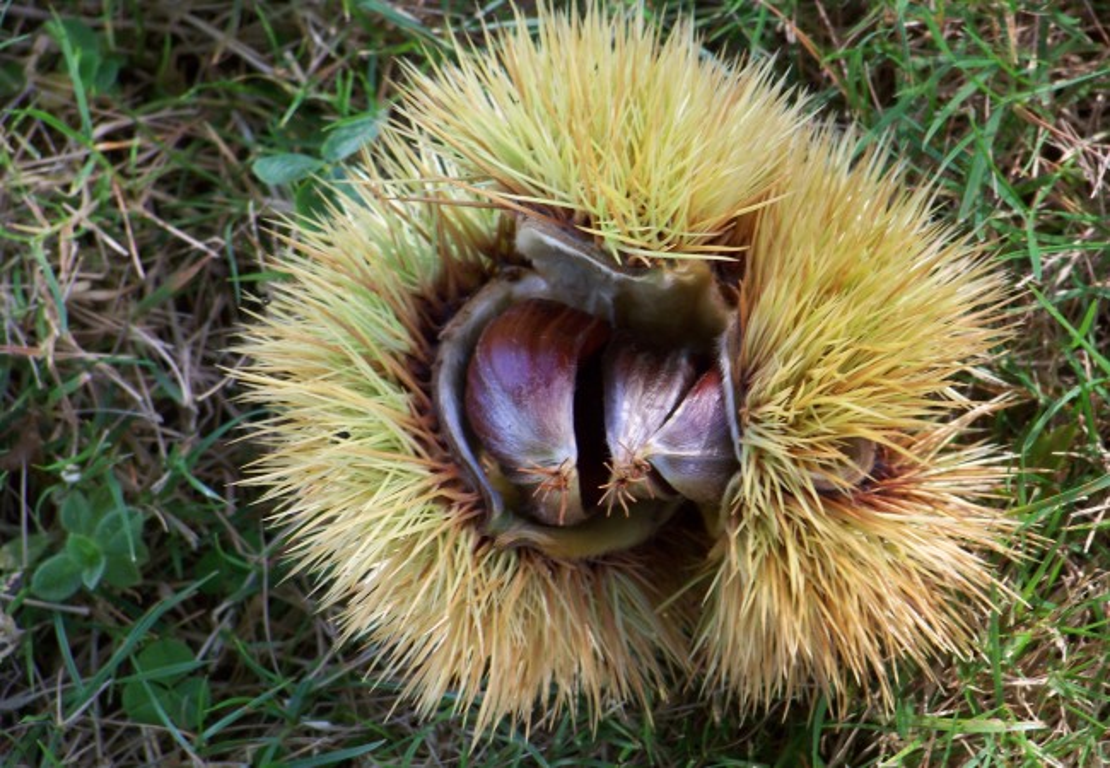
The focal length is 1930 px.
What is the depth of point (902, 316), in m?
0.206
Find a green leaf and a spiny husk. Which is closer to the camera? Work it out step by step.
Green leaf: pixel (286, 168), depth ≈ 26.5 cm
Spiny husk: pixel (412, 485), depth ≈ 21.4 cm
Compare the depths: 21.4 < 26.5
Answer: spiny husk
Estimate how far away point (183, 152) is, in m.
0.277
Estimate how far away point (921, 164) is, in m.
0.261
